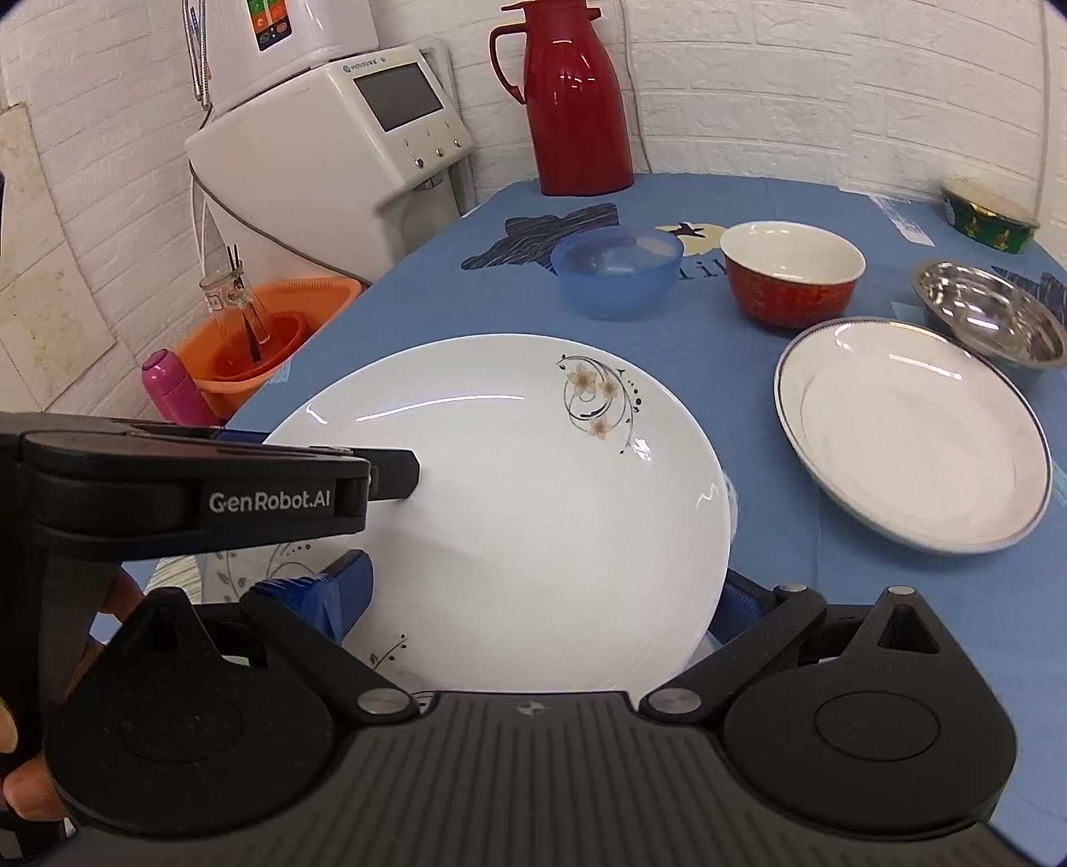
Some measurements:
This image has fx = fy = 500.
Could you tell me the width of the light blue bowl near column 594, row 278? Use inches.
3.4 inches
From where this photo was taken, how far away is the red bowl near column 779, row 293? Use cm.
27.6 centimetres
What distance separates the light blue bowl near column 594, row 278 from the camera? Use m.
0.323 metres
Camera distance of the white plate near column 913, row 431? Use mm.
221 millimetres
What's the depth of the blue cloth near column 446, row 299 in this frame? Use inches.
17.1 inches
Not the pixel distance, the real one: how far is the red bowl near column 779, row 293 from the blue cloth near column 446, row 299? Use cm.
28.4 centimetres
